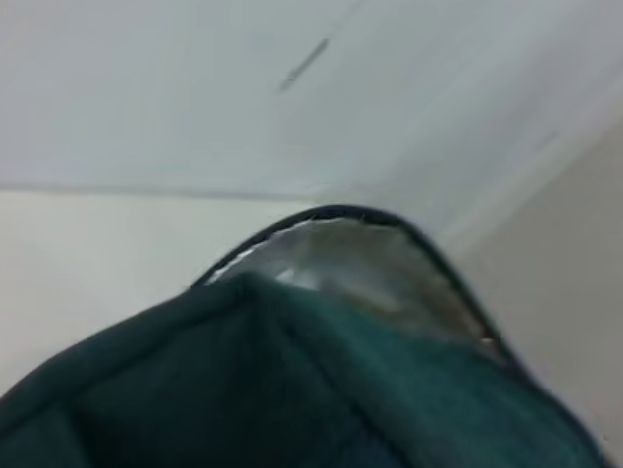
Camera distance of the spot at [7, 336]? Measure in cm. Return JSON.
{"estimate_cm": 44.5}
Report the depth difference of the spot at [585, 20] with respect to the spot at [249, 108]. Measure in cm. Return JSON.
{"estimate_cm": 30.0}
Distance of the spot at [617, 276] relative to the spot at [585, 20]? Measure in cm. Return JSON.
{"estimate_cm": 75.5}
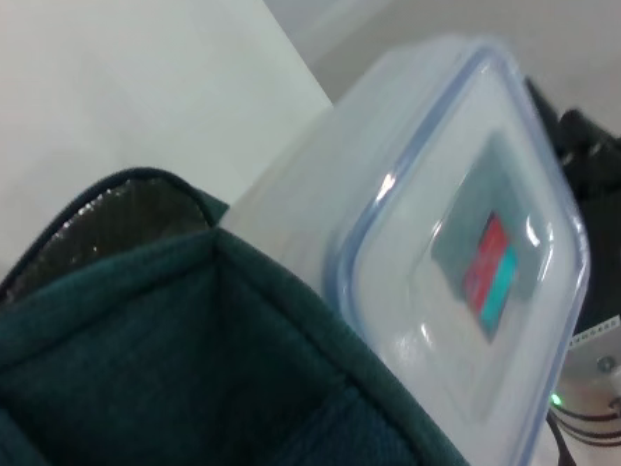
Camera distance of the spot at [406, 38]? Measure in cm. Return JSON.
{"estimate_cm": 159.2}
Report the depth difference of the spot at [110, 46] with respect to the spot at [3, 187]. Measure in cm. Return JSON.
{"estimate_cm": 14.8}
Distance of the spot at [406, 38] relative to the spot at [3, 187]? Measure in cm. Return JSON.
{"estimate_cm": 127.9}
